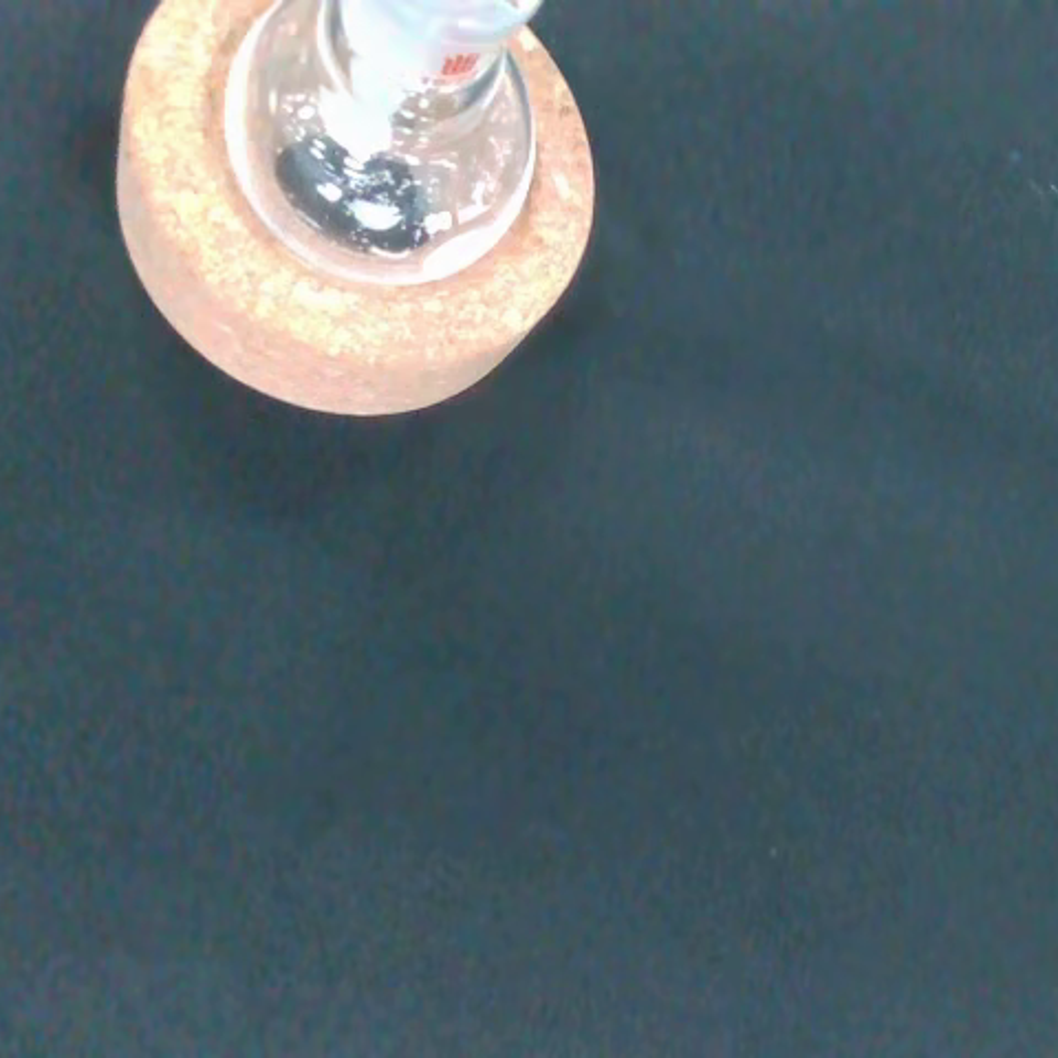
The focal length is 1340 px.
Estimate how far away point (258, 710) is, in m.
0.23
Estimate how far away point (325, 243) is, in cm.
21.7
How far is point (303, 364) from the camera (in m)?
0.22
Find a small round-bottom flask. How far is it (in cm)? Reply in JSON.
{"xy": [378, 120], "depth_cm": 20.6}
